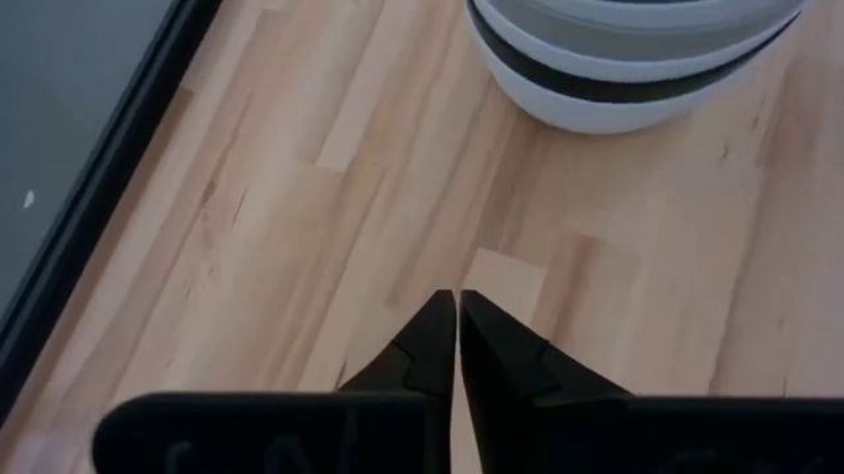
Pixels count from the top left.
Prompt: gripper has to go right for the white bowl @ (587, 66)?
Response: yep

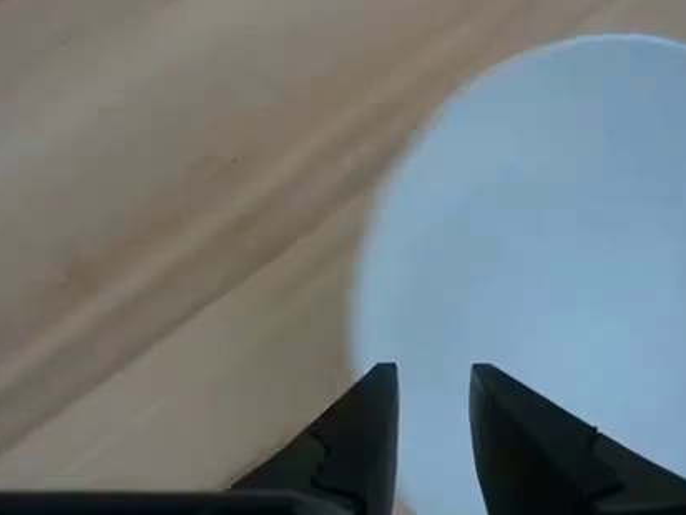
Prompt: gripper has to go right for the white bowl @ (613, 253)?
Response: yep

